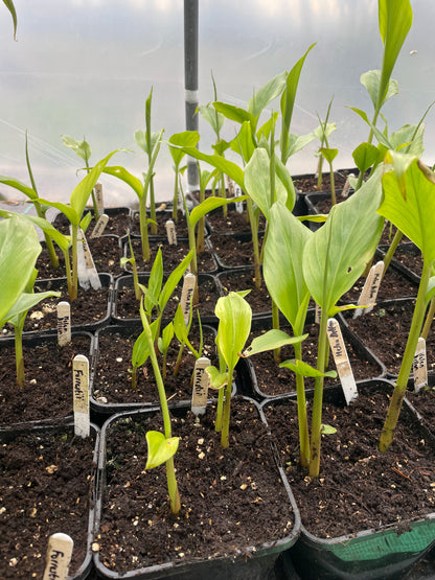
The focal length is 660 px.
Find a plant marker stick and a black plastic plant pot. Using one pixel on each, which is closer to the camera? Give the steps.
Plant marker stick: pixel (81, 395), depth ~ 33.8 cm
Black plastic plant pot: pixel (146, 390), depth ~ 39.1 cm
Comparison: 33.8 < 39.1
Answer: plant marker stick
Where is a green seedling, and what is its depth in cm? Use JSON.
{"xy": [338, 274], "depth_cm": 28.7}
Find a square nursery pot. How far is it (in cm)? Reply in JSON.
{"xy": [203, 501], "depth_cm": 32.4}
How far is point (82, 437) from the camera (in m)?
0.356
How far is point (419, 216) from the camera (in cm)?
26.3
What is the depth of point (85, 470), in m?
0.338
